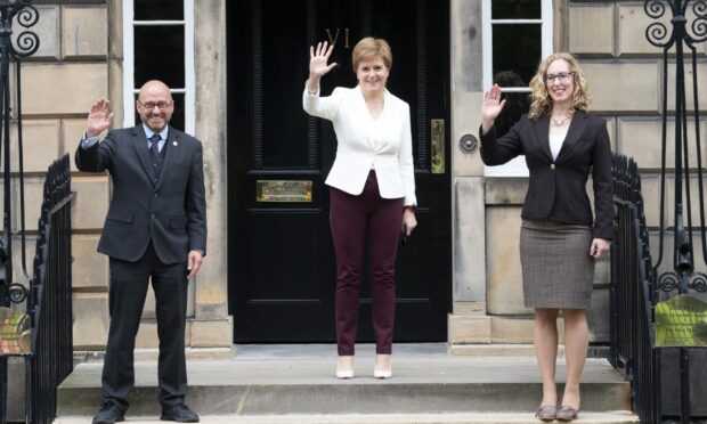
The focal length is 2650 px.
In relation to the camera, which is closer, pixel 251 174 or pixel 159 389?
pixel 159 389

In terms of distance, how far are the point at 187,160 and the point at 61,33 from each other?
11.3ft

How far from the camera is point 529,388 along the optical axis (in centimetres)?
1516

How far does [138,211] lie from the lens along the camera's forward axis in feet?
47.0

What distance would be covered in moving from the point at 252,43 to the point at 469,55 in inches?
64.2

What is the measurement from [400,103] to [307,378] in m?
1.72

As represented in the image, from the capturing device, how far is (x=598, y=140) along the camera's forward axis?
46.8 ft

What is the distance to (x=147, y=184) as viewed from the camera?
14.3 metres

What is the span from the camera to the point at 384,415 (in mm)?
14990

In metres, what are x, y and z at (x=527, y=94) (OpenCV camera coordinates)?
(1.19, -0.81, 18.10)

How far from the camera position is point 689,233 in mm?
16190

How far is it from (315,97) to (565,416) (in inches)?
88.9

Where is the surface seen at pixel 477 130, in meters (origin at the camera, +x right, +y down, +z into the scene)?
(0.84, -0.55, 17.86)

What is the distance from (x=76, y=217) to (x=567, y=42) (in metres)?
3.49

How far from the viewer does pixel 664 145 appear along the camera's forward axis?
16.0 metres

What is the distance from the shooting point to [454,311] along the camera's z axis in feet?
58.8

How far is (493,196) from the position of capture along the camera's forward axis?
58.4 feet

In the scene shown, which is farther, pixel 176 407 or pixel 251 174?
pixel 251 174

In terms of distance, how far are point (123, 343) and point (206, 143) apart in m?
3.47

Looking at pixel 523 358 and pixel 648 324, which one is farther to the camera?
pixel 523 358

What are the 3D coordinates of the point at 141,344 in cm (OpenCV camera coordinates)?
(-141, 89, 1766)
